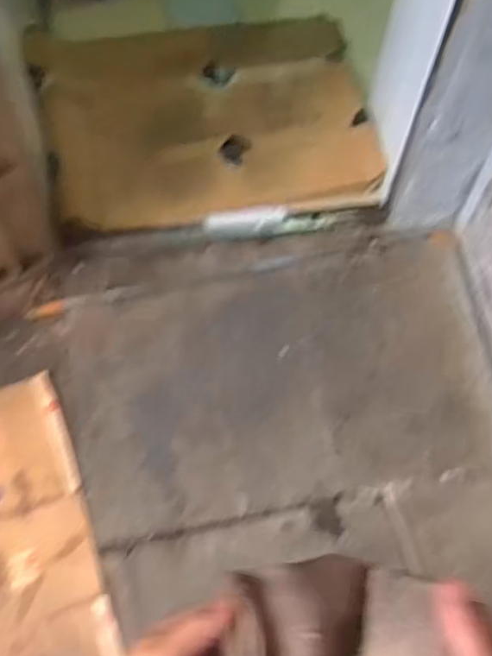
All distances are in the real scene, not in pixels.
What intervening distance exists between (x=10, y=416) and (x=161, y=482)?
0.405 meters

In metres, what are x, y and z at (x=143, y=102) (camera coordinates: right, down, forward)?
(-0.261, -0.567, 1.777)

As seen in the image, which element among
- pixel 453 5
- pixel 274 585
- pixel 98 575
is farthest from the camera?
pixel 98 575

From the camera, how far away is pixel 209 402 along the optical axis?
1515 mm

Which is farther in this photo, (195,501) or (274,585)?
(195,501)

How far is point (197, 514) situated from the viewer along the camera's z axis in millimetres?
1461

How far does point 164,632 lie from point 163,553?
3.492 feet

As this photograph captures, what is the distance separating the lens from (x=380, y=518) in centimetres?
151.4

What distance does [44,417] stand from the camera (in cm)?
157.1

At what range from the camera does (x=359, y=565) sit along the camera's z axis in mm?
505

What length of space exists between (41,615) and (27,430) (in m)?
0.415

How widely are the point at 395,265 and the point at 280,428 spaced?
0.466 meters

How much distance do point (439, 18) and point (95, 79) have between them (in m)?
0.926

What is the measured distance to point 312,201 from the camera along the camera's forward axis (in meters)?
1.644

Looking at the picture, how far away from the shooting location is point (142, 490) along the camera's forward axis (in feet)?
4.767

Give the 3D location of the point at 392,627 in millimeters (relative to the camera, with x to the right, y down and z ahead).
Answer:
(101, 209, 452)

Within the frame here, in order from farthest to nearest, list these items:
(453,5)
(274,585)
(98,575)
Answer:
1. (98,575)
2. (453,5)
3. (274,585)

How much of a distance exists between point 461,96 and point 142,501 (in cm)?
104.3

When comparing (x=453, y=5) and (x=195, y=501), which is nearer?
(x=453, y=5)

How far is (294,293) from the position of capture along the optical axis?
155.4 centimetres

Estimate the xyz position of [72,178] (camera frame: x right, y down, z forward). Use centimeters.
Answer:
(-40.8, -34.3, 161.7)

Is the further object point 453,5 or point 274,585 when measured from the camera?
point 453,5

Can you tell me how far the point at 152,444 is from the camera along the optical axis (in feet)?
4.816
